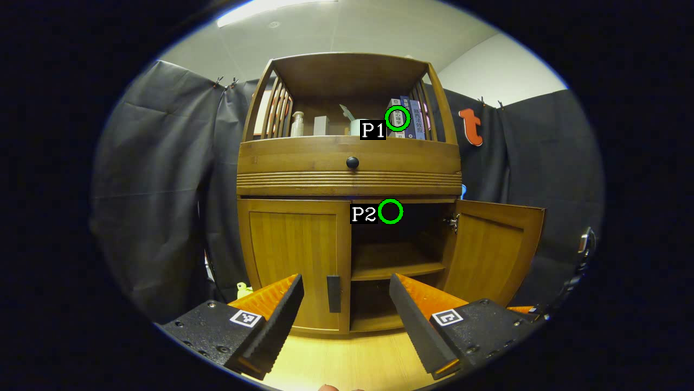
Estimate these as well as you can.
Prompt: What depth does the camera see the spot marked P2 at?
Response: 663 mm

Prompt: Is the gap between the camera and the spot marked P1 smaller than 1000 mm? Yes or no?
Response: yes

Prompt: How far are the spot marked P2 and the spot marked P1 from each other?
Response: 393 mm

